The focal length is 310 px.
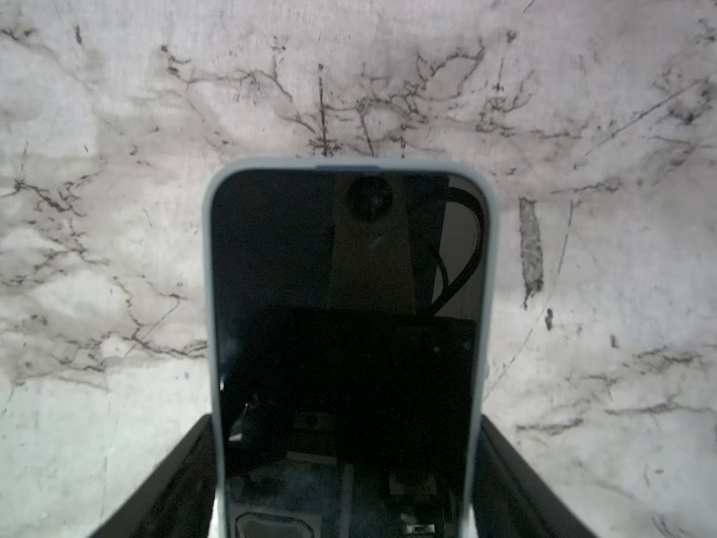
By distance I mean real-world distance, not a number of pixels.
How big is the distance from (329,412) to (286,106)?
0.400ft

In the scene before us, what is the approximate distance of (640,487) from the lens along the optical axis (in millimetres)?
153

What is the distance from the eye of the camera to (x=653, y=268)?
0.148 metres

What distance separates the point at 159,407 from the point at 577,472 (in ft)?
0.647

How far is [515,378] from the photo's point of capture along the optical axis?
15.0 centimetres

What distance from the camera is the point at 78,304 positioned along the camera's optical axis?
144mm

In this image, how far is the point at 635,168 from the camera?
0.476 feet

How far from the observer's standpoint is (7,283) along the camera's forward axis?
0.470 ft

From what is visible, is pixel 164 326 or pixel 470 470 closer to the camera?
pixel 470 470

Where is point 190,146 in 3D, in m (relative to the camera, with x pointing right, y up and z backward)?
(-0.079, 0.054, -0.141)

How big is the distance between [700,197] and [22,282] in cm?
31.7

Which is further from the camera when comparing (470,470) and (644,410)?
(644,410)

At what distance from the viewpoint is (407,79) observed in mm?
141

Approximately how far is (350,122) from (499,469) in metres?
0.131

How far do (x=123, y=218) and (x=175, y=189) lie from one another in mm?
28

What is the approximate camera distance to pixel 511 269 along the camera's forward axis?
14.7cm

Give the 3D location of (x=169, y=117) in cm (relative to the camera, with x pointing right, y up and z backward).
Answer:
(-8.9, 6.6, -14.0)

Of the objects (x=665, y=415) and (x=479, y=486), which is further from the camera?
(x=665, y=415)

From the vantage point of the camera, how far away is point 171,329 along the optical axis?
0.478 ft

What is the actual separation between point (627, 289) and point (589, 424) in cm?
6.0

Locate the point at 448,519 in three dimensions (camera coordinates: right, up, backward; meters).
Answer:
(0.026, -0.067, -0.094)
